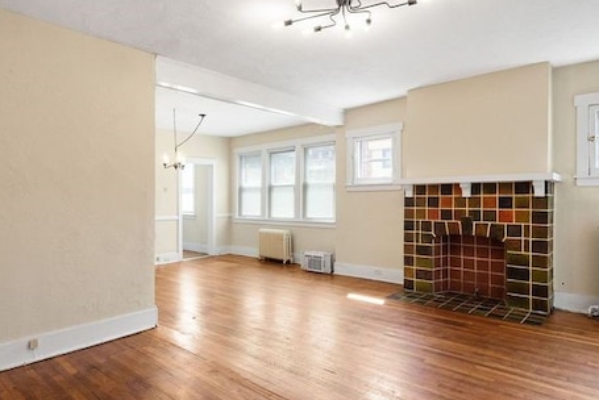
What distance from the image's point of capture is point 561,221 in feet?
14.2

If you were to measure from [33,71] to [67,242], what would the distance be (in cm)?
135

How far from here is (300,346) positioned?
124 inches

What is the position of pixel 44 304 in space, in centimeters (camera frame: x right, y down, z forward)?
(-200, 82, 288)

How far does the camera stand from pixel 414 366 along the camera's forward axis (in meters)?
2.80

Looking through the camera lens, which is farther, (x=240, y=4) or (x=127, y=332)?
(x=127, y=332)

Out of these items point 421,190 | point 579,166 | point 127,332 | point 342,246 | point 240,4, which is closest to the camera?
point 240,4

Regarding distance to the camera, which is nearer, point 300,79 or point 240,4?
point 240,4

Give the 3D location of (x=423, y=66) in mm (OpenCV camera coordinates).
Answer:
(1321, -1432, 4185)

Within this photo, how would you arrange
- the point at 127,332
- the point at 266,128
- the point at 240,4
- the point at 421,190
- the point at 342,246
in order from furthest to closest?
the point at 266,128, the point at 342,246, the point at 421,190, the point at 127,332, the point at 240,4

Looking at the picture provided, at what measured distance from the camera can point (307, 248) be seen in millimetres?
7058

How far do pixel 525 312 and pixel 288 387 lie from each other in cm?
300

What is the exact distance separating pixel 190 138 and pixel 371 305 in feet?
16.9

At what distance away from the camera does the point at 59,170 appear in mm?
2995

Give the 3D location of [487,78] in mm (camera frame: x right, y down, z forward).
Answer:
(2140, -1386, 4480)

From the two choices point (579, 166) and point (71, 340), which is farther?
point (579, 166)

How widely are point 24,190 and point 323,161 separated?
4.92 m

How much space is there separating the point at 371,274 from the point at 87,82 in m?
4.48

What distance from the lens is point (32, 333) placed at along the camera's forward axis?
2803 mm

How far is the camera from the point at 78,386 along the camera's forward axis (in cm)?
242

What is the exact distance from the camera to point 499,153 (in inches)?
175

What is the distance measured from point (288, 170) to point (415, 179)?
10.4ft

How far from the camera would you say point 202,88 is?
4.13m
